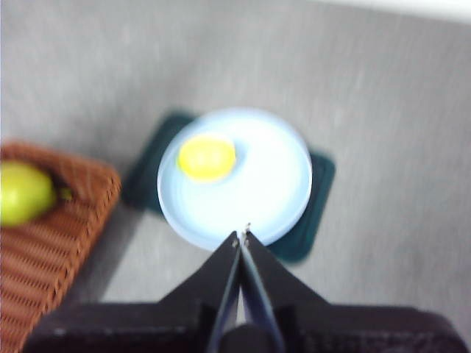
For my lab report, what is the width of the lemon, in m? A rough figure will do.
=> Best guess: 0.07 m.
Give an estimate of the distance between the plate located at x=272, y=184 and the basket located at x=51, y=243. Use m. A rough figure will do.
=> About 0.29 m, straight-line.
